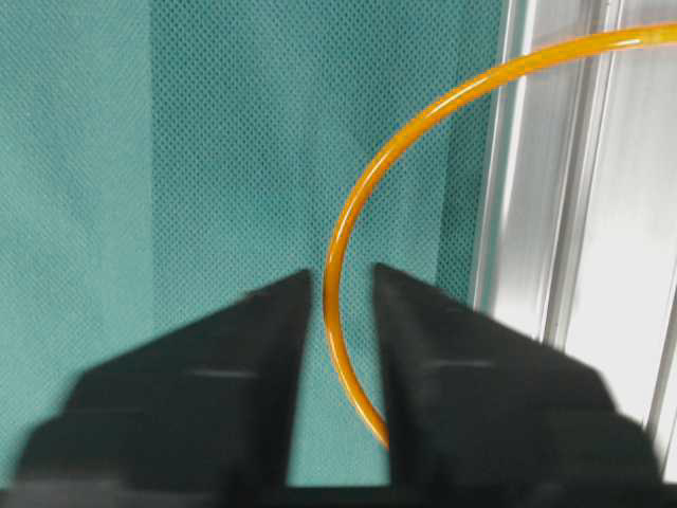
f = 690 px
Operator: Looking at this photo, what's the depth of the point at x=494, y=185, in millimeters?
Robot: The depth is 173 millimeters.
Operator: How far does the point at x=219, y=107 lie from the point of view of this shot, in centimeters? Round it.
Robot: Around 19 centimeters.
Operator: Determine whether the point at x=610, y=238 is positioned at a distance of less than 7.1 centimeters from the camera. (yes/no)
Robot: No
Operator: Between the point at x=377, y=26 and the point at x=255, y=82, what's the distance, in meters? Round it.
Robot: Roughly 0.03 meters in a straight line.
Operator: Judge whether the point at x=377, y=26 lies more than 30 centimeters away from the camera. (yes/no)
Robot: No
